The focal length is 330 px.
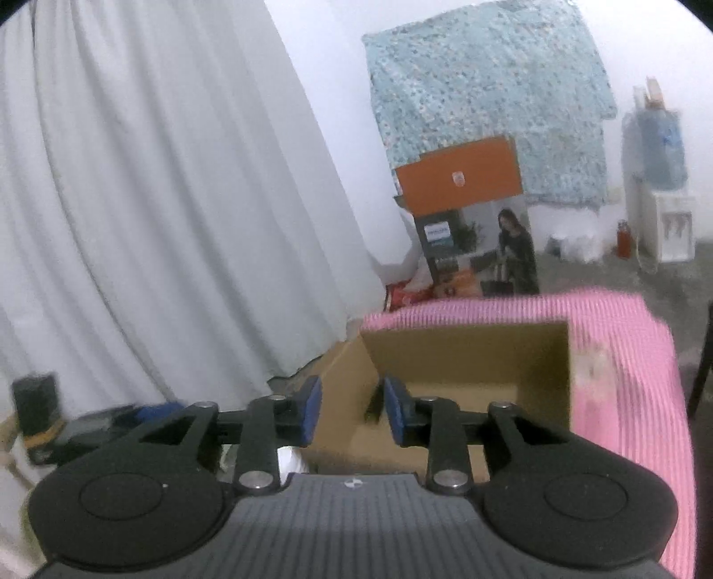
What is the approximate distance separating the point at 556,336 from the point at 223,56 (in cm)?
159.1

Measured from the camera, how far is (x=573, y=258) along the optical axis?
4.620ft

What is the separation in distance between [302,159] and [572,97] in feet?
4.44

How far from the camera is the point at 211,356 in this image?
1.21 m

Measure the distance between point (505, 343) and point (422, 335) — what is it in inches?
4.30

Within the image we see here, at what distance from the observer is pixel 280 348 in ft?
4.72

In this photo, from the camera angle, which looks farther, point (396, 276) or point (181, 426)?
point (396, 276)

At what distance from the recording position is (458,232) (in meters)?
1.15

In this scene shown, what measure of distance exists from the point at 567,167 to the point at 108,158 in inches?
77.99

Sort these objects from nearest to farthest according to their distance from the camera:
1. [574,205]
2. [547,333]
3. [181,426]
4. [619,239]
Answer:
[181,426], [547,333], [619,239], [574,205]

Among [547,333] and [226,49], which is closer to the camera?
[547,333]

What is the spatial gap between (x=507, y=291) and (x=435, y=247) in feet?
1.07

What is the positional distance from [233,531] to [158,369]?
1.21 metres

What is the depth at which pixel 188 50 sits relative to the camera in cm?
98.6

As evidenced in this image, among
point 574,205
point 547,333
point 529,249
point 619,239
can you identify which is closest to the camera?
point 547,333

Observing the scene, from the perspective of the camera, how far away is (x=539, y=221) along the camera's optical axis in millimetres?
1524

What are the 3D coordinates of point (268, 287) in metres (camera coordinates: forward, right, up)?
(1.383, -0.361, 0.065)

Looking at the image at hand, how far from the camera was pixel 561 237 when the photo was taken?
58.49 inches

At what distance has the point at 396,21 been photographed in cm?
128.2

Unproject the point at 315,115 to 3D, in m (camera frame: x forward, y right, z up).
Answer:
(1.284, -0.168, 0.818)

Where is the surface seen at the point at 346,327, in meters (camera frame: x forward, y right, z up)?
(1.696, -0.040, -0.123)

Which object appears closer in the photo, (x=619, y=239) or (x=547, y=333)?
(x=547, y=333)

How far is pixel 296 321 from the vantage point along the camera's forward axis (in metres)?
1.49
